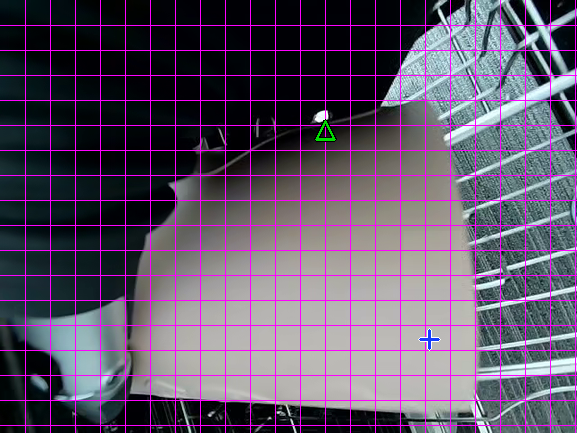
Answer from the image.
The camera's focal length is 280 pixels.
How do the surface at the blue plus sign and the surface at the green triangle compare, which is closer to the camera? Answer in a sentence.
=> In the depth comparison of the surface at the blue plus sign and the surface at the green triangle, the closer one is the surface at the blue plus sign.
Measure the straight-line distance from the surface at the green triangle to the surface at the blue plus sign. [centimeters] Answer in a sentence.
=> From the surface at the green triangle to the surface at the blue plus sign it is 6.7 centimetres.
